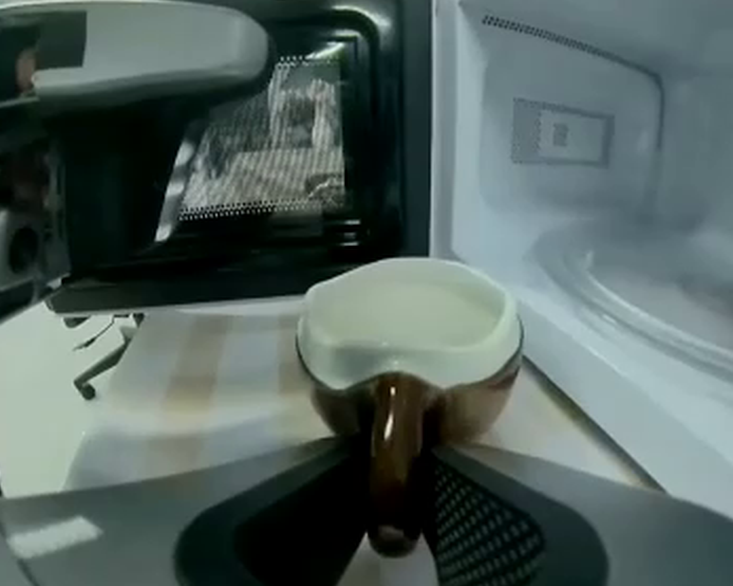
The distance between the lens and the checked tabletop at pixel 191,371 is 8.0 inches.
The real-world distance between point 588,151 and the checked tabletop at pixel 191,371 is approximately 15.1 inches.
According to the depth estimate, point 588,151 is 9.8 inches from the camera.
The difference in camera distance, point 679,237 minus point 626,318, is 4.1 inches.
